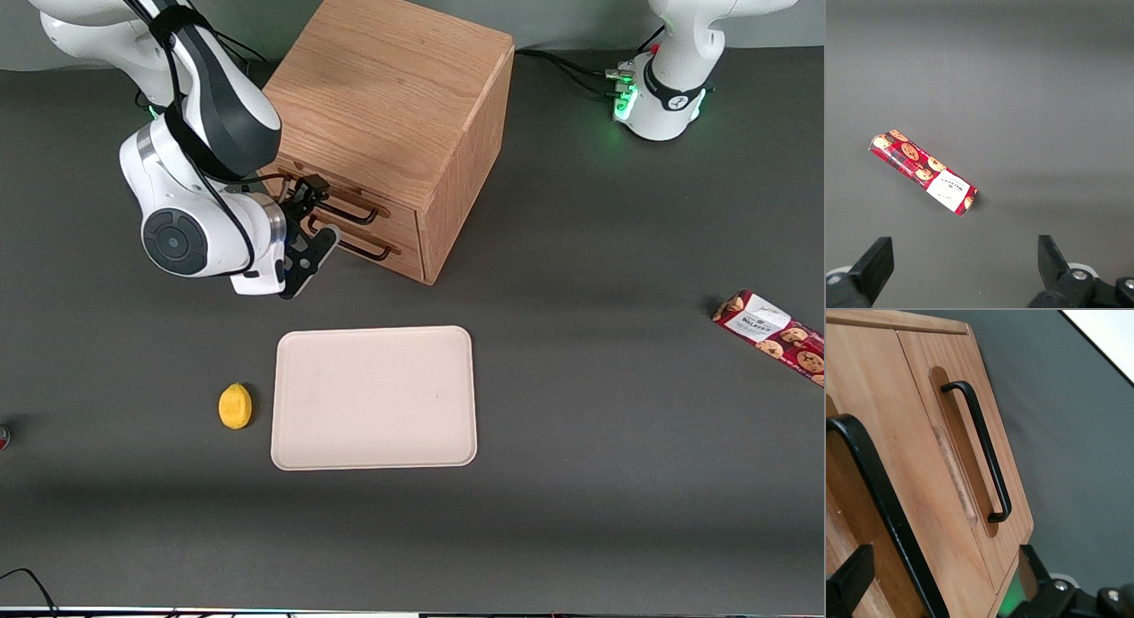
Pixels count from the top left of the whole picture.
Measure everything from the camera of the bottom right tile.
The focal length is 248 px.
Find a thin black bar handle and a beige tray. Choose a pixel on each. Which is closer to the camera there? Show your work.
Thin black bar handle: pixel (873, 484), depth ≈ 14.0 cm
Beige tray: pixel (1129, 343), depth ≈ 27.0 cm
Compare the depths: 14.0 < 27.0
Closer to the camera: thin black bar handle
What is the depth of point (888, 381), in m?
0.207
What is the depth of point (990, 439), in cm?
26.4
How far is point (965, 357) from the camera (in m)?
0.320
